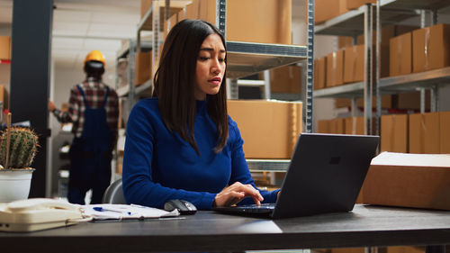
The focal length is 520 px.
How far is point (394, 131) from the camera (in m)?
3.135
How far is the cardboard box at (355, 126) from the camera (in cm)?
356.2
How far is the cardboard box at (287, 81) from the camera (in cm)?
501.6
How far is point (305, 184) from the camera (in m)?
1.160
